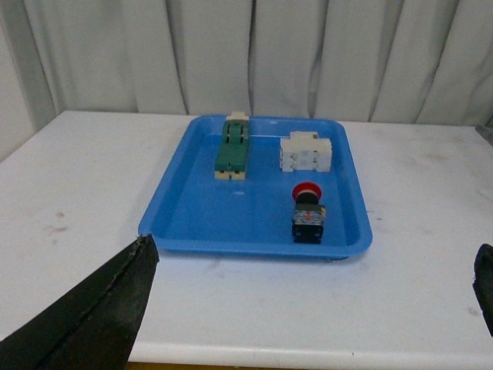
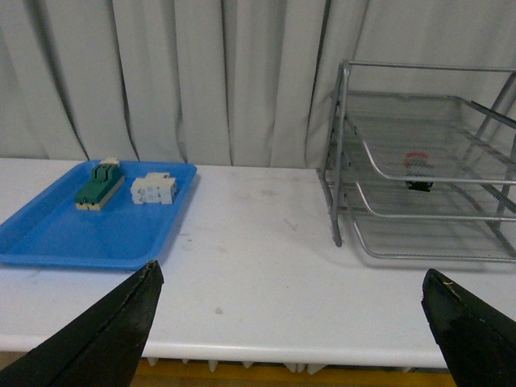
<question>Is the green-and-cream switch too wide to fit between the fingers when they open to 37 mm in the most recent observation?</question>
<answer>yes</answer>
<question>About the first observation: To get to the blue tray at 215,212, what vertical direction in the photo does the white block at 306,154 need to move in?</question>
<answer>down</answer>
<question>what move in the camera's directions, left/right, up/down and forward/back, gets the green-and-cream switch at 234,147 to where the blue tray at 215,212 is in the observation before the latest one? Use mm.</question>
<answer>left: 16, then down: 87, then back: 87</answer>
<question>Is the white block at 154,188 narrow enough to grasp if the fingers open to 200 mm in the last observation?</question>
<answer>yes</answer>
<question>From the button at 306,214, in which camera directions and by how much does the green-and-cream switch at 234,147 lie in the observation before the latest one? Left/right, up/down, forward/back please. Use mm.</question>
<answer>left: 99, then up: 83, then forward: 135</answer>
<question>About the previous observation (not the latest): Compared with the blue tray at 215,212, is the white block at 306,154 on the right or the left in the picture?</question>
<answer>right</answer>
